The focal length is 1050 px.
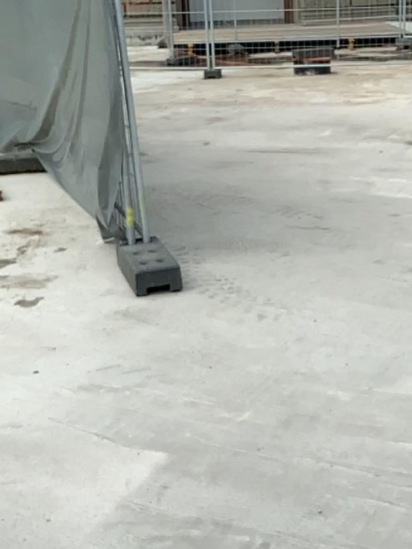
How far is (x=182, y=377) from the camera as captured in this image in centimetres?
437

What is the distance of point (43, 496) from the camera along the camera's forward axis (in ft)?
11.3

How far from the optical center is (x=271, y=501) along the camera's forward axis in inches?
132

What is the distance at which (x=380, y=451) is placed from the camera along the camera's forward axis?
363 cm

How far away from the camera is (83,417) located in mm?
4046

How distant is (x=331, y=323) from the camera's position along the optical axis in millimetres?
4906
